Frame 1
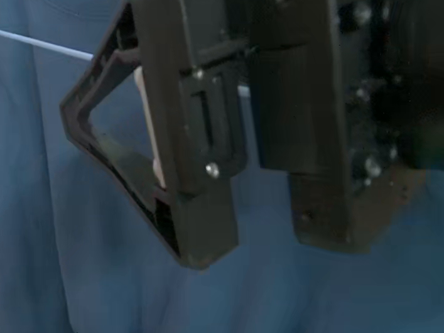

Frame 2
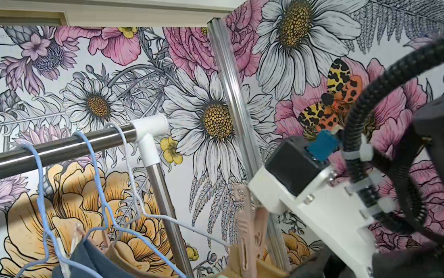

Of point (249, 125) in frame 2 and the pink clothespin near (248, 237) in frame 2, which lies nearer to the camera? The pink clothespin near (248, 237) in frame 2.
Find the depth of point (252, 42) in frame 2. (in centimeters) 75.6 cm.
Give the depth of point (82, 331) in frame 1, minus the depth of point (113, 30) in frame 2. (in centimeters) -23.4 cm.
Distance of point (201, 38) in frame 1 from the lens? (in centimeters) 10.1 cm.
